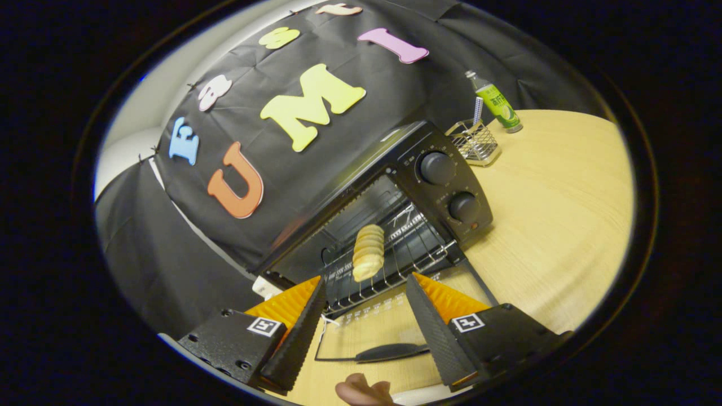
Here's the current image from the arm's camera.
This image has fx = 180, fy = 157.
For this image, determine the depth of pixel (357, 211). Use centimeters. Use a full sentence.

Pixel (357, 211) appears at a camera distance of 41.0 cm.

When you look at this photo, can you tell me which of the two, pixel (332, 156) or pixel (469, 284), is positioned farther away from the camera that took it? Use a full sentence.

Checking pixel (332, 156) against pixel (469, 284), the farther from the camera turns out to be pixel (332, 156).

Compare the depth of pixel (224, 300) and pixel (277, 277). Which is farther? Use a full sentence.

Comparing how far pixel (224, 300) and pixel (277, 277) are from the camera, the farther is pixel (224, 300).

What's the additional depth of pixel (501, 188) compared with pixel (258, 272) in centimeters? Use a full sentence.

Compared with pixel (258, 272), pixel (501, 188) is farther from the lens by 4.6 cm.

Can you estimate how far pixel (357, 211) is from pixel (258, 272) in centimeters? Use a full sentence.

A straight line from pixel (258, 272) to pixel (357, 211) would be 25.5 cm long.

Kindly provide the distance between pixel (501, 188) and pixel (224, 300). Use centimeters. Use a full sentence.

Measured in 3D, the distance from pixel (501, 188) to pixel (224, 300) is 105.4 cm.

